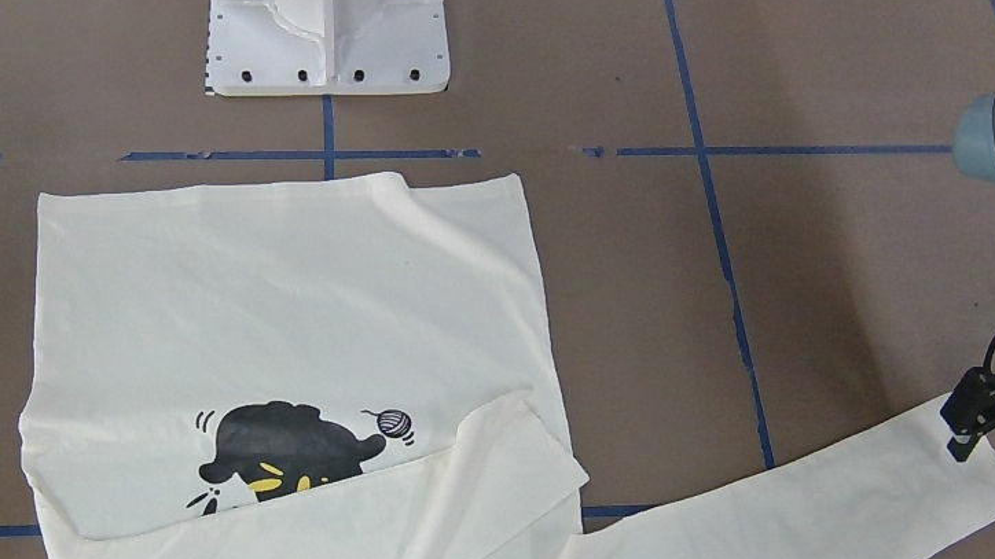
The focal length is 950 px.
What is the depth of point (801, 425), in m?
0.891
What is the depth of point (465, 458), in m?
0.837
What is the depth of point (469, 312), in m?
0.924
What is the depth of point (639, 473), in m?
0.866
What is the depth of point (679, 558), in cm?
83.0
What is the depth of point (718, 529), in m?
0.844
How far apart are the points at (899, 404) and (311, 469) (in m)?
0.565
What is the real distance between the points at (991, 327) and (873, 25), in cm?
40.7
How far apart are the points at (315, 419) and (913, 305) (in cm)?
61.7
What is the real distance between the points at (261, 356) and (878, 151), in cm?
70.6
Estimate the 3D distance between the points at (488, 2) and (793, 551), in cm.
69.7
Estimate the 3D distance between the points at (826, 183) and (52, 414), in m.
0.821
